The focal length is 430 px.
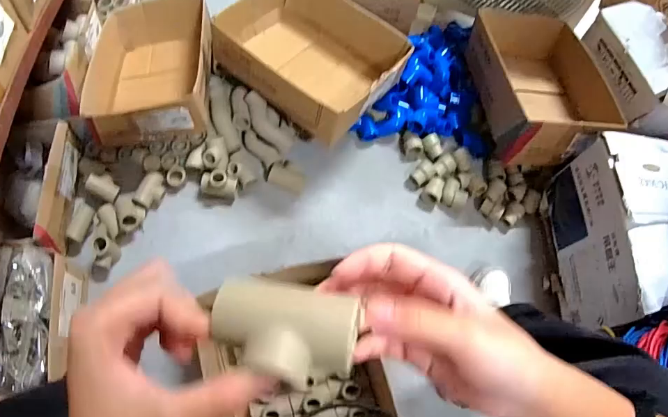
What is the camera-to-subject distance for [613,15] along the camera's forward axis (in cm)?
65.4

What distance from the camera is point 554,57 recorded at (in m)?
0.781

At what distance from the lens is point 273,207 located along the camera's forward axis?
0.709 metres

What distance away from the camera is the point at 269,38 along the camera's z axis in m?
0.728

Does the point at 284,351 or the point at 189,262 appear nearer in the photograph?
the point at 284,351

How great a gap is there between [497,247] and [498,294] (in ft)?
0.372

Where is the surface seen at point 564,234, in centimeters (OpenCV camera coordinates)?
(40.3, 4.3, 67.5)

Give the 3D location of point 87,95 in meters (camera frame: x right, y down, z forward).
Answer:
(-0.400, -0.186, 0.599)

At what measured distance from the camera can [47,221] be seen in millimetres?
555

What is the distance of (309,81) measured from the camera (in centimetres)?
70.1

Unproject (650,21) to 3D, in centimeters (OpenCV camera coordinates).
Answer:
(60.5, -36.5, 59.7)

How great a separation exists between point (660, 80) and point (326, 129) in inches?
23.59

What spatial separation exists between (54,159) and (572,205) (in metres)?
0.862

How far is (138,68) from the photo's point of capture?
0.738 meters

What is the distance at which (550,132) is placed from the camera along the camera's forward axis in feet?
2.059

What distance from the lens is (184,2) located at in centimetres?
71.5

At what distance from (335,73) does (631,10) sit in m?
0.609

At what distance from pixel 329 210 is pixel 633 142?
0.532 metres

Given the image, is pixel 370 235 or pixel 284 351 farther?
pixel 370 235

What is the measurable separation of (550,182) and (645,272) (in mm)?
267
